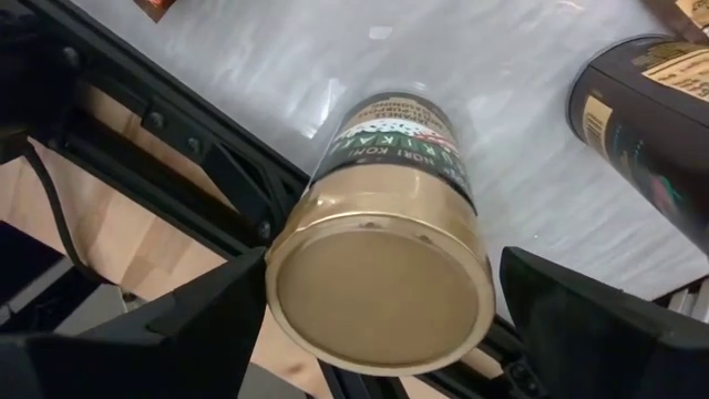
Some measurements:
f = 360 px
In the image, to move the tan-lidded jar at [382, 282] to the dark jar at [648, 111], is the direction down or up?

up

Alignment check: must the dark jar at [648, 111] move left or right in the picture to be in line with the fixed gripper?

left

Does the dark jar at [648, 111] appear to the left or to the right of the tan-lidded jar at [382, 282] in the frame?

right

